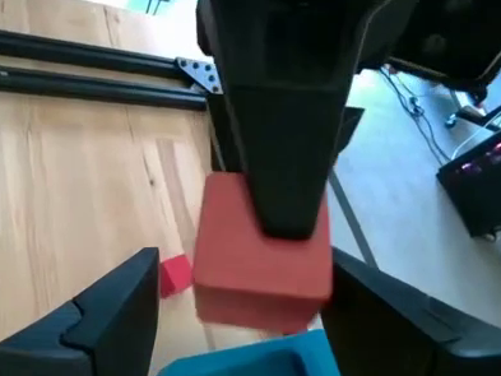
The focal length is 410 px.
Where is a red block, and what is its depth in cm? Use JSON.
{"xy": [261, 274], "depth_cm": 9.0}
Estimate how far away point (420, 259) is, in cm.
211.0
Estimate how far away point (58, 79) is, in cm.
48.2
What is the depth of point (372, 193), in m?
2.207
